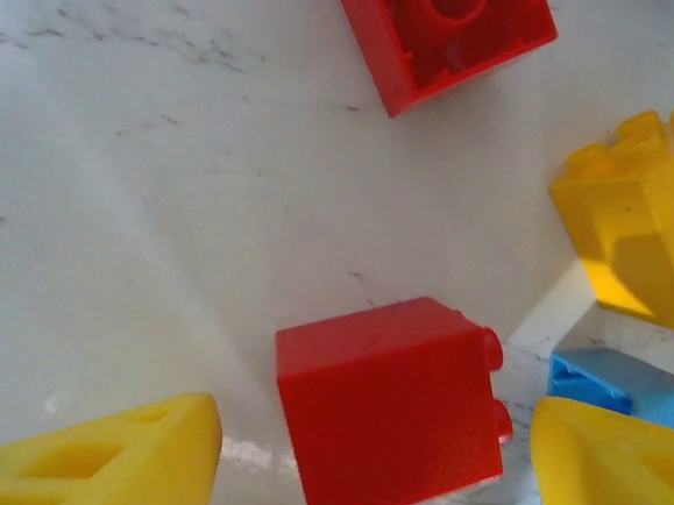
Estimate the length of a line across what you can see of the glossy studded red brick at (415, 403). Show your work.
Actual size ≈ 3.8 cm
Edges: (290, 433), (491, 386)
Size in the image = √((491 - 290)² + (433 - 386)²) = 206 px
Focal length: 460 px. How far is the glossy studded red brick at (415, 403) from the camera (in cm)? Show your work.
Depth = focal length · actual size / size in the image = 460 · 3.8 / 206 = 8.5 cm
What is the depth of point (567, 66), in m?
0.11
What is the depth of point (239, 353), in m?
0.11
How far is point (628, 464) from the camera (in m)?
0.07
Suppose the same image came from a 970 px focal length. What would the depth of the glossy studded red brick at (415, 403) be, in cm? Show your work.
Depth = focal length · actual size / size in the image = 970 · 3.8 / 206 = 17.9 cm
